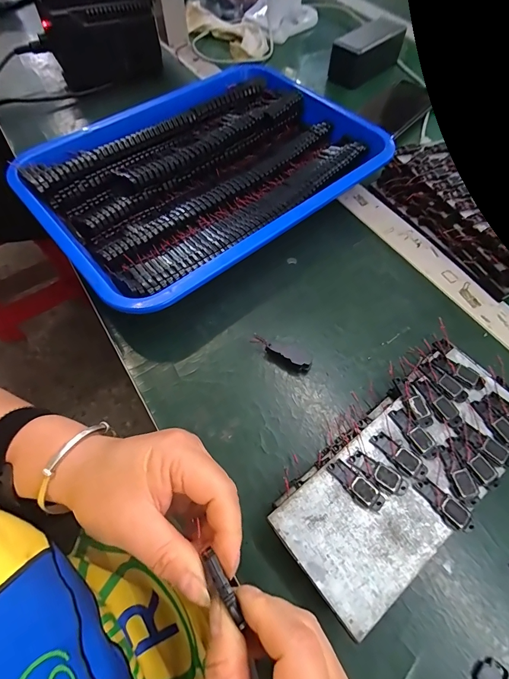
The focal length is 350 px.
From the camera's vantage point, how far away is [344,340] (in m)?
0.317

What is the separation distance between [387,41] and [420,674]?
0.742m

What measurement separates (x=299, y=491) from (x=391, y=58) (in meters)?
0.676

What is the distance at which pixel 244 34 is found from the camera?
590 millimetres

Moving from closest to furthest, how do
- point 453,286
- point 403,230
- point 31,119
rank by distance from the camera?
point 453,286
point 403,230
point 31,119

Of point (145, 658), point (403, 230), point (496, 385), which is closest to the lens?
point (145, 658)

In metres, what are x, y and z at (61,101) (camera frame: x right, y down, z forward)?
(-0.285, -0.351, 0.514)

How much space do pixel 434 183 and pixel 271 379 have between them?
0.276 meters

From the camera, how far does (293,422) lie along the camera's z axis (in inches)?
10.99

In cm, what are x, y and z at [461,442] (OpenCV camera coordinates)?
(14.5, 7.2, 24.3)

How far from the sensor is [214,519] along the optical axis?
7.17 inches

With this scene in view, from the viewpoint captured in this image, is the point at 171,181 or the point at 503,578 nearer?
the point at 503,578

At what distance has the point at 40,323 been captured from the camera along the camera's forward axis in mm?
1239

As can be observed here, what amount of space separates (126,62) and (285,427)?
0.571 metres

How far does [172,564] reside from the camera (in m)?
0.176

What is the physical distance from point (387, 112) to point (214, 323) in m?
0.465

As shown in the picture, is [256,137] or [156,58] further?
[156,58]

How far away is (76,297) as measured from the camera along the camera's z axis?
3.959 ft

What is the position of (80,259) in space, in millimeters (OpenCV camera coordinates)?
(-151, -69, 302)

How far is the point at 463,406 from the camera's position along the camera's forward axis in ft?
0.845

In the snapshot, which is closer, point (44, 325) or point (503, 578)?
point (503, 578)

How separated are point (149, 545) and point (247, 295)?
0.733 ft

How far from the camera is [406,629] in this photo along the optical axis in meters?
0.217
